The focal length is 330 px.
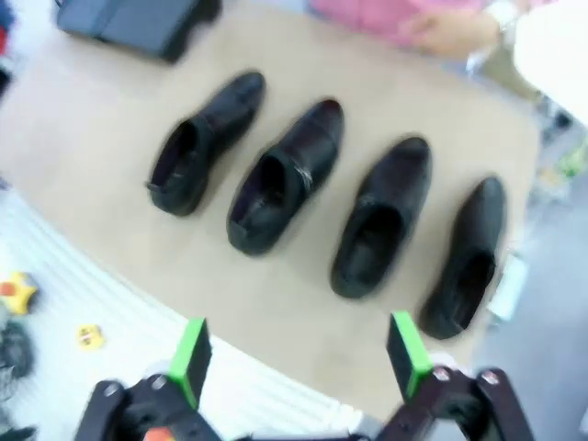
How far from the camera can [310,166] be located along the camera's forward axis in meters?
0.432

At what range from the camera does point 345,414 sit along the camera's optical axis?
544 mm

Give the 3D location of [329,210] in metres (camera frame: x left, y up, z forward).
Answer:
(-0.051, 0.025, 0.488)

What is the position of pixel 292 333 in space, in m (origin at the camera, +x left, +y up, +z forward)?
(0.003, -0.149, 0.454)

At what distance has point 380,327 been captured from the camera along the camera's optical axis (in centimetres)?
44.8

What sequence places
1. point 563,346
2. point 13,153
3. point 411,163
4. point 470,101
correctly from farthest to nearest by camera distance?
point 563,346 → point 13,153 → point 470,101 → point 411,163

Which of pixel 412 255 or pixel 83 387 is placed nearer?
pixel 412 255

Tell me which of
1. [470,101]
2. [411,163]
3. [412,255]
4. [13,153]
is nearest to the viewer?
[411,163]

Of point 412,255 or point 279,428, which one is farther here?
point 279,428

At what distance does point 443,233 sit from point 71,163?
0.672 m

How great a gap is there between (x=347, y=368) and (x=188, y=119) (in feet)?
1.339

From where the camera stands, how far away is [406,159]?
1.337 ft

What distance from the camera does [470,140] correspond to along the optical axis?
0.498 m

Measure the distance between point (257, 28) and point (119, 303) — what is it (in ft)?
2.027

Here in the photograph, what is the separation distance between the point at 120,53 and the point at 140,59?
6.7 cm

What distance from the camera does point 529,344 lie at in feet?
4.034

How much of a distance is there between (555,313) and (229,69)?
5.654 ft

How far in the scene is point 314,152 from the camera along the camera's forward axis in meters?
0.445

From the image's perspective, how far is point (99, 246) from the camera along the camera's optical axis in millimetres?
497

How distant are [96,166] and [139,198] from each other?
0.126 m

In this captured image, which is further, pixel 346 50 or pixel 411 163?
pixel 346 50

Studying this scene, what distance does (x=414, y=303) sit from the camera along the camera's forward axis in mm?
452

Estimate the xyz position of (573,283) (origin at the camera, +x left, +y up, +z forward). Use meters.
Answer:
(-1.443, -0.288, 1.270)
